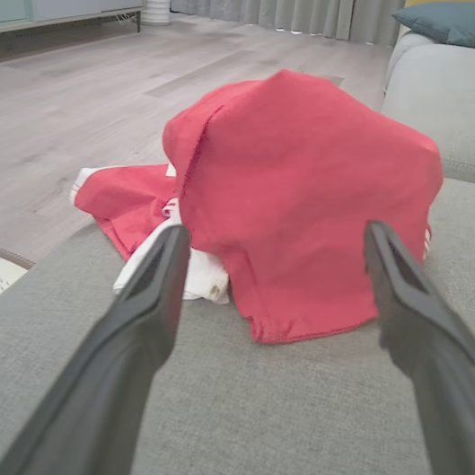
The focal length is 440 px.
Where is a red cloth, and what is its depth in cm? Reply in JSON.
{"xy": [299, 167], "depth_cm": 26.1}
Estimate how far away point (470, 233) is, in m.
0.382
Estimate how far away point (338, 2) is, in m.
3.548
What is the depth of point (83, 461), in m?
0.056
